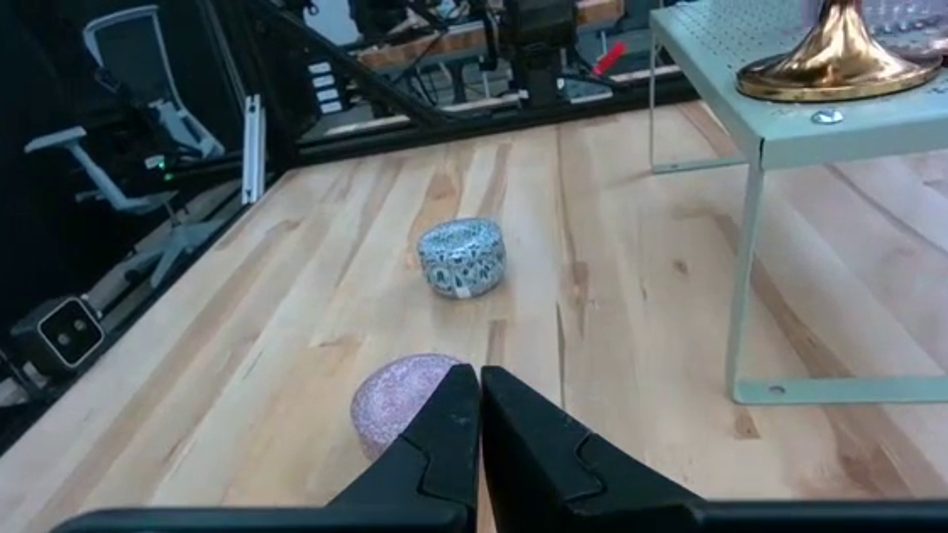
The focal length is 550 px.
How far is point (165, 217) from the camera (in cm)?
293.5
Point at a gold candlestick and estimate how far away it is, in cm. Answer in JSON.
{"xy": [838, 68], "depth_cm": 20.3}
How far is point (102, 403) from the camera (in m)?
0.382
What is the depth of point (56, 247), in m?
2.302
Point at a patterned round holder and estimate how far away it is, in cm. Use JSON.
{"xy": [462, 251], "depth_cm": 37.2}
